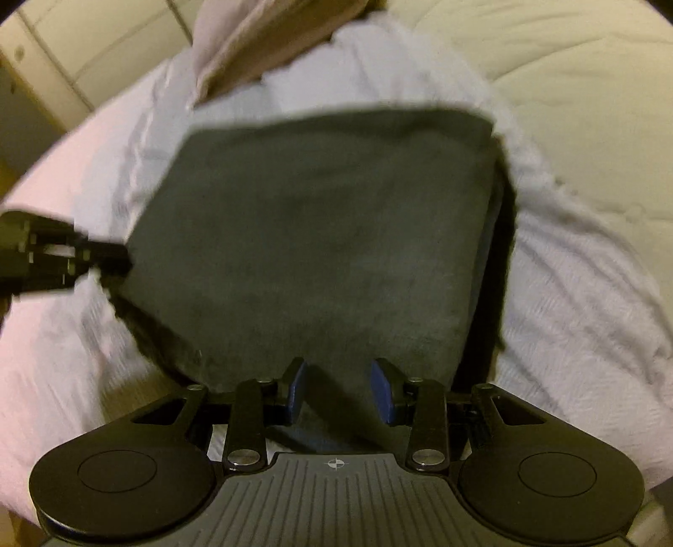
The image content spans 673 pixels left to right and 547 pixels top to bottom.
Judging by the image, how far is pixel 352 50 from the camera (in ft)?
1.354

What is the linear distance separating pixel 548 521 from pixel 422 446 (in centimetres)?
3.5

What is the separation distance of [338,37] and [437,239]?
1.808 ft

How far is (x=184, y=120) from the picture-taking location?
0.493 metres

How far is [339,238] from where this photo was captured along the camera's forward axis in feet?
0.567

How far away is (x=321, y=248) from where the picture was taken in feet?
0.568

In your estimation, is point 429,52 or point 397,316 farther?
point 429,52

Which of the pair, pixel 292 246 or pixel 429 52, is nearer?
pixel 292 246

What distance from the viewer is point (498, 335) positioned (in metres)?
0.195

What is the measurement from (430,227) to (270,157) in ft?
0.407

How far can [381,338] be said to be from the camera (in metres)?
0.143

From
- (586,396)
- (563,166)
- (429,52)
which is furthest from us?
(429,52)

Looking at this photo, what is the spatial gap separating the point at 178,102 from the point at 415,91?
571 mm

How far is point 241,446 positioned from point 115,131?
0.993m

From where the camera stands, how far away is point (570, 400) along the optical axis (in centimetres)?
14.5

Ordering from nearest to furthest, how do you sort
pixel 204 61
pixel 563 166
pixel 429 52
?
pixel 563 166
pixel 429 52
pixel 204 61

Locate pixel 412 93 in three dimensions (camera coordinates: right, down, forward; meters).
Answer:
(0.083, -0.230, 0.298)

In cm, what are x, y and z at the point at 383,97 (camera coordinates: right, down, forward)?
(5.2, -23.3, 31.6)

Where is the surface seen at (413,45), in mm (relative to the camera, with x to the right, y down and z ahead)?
(106, -357, 335)

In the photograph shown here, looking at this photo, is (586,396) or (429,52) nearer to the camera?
(586,396)

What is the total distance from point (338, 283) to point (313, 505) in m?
0.122

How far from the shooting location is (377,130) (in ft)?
0.631

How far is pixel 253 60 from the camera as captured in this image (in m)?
0.464
